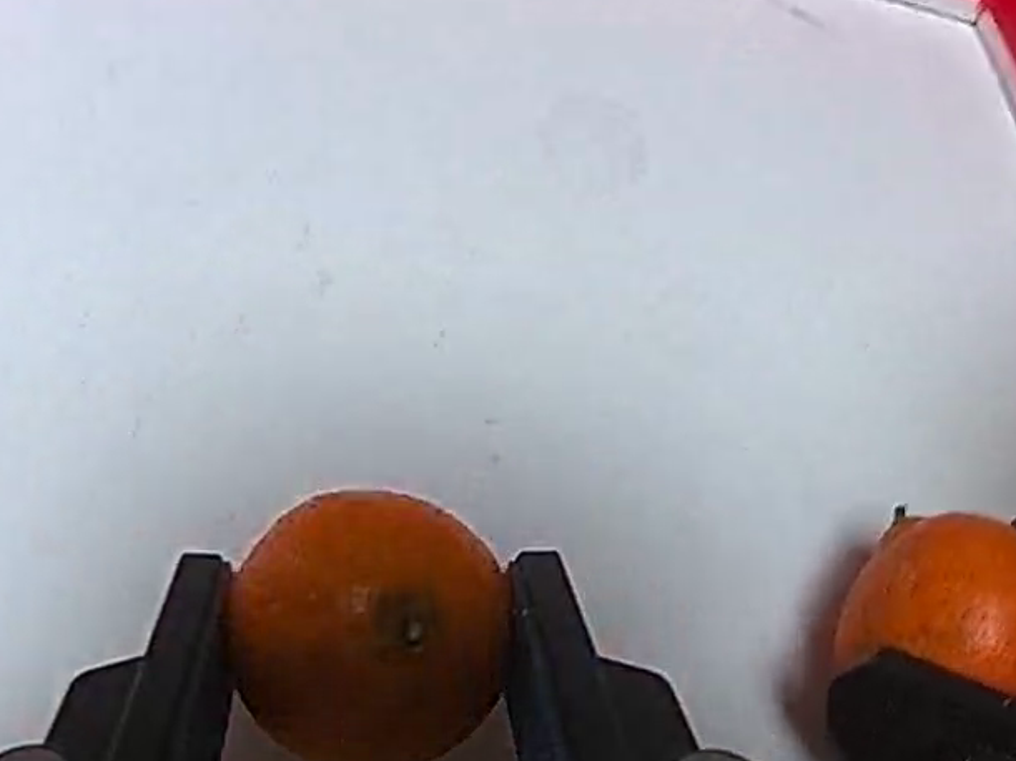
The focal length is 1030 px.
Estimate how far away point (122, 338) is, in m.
0.160
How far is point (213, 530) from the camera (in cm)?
14.3
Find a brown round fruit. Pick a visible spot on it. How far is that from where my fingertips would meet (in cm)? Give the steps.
Where the fingertips would meet: at (360, 597), depth ≈ 13.1 cm
Brown round fruit: at (368, 617), depth ≈ 10.3 cm
Ahead = object depth - fingertip depth = 10.3 - 13.1 = -2.8 cm
Right of the fingertips ≈ 0.1 cm
Down from the fingertips ≈ -0.5 cm
Total distance = sqrt(ahead^2 + right^2 + down^2) = sqrt((-2.8)^2 + 0.1^2 + (-0.5)^2) = 2.8 cm
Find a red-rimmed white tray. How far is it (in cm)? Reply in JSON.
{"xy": [238, 152], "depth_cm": 18.1}
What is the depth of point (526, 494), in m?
0.147
